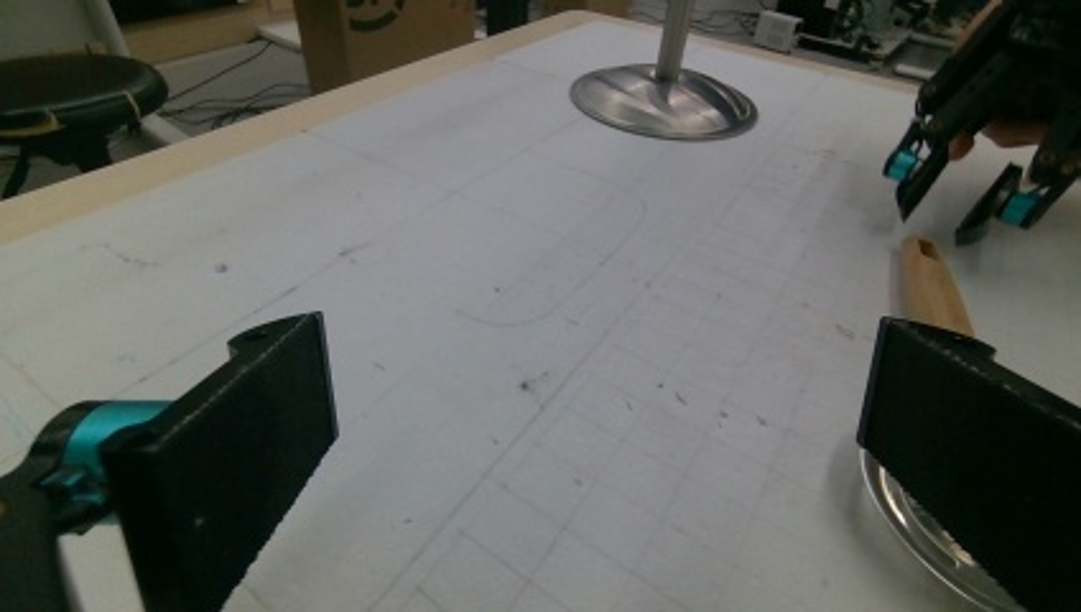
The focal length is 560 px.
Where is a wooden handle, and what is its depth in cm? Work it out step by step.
Location: (929, 286)
Opposite edges: (902, 300), (952, 281)
Apparent size = √((952 − 902)² + (300 − 281)²) = 53 px
Real size ≈ 2.4 cm
Distance from the camera = focal length × real size ÷ apparent size = 560 × 2.4 ÷ 53 = 25.4 cm
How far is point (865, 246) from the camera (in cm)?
30.1
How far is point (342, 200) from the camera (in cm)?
30.0
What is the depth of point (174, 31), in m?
2.087
